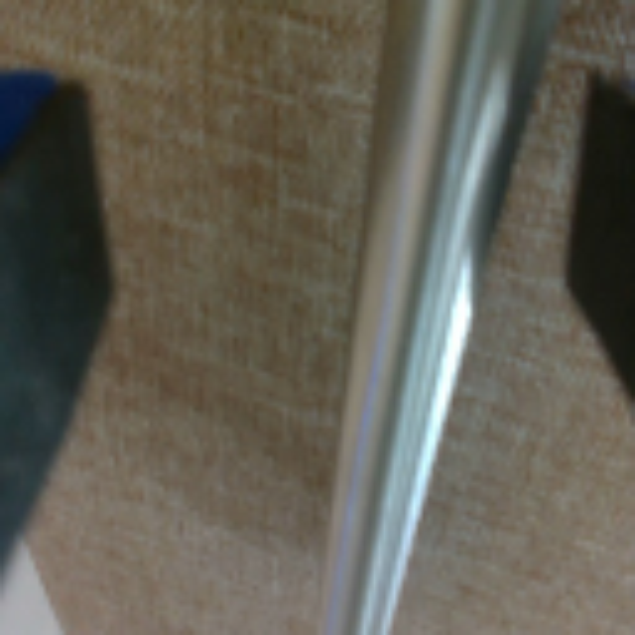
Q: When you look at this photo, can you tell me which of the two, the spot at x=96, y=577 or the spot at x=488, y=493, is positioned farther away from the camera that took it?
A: The spot at x=96, y=577
